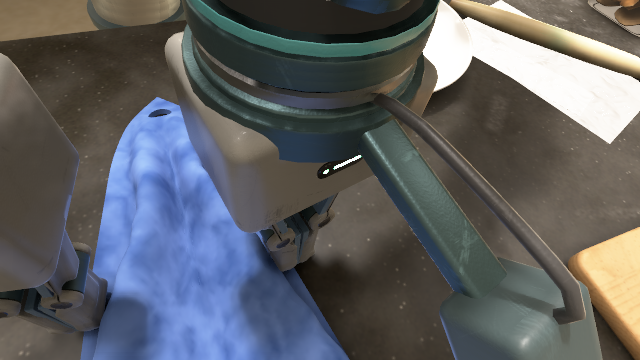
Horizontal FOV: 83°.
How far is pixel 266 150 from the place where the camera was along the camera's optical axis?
9.0cm

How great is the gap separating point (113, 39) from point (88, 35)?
0.076ft

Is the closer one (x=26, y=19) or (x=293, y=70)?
(x=293, y=70)

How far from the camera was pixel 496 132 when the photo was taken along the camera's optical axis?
12.85 inches

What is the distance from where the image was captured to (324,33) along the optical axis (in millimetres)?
72

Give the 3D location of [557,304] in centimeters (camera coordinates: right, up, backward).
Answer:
(4.7, -2.5, -7.2)

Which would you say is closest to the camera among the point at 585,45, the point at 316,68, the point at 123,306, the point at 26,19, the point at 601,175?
the point at 316,68

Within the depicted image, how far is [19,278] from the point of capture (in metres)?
0.099

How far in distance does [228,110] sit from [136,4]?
60.7 centimetres

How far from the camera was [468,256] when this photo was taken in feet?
0.276

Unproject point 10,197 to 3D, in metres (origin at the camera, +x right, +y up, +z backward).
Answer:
(-0.077, -0.004, -0.091)

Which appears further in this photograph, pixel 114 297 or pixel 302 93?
pixel 114 297

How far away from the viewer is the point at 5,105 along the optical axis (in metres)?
0.092

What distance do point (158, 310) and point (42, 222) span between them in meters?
0.105

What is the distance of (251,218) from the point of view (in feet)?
0.373

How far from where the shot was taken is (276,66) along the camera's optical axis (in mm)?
74

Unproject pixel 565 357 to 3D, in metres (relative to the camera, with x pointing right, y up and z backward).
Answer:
(0.049, -0.035, -0.072)

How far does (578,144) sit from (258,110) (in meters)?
0.348

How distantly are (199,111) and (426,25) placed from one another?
60 millimetres

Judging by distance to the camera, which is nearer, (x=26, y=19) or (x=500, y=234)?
(x=500, y=234)

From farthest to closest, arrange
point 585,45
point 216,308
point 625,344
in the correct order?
1. point 585,45
2. point 625,344
3. point 216,308

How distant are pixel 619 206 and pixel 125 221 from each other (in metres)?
0.374

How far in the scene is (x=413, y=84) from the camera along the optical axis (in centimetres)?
10.0
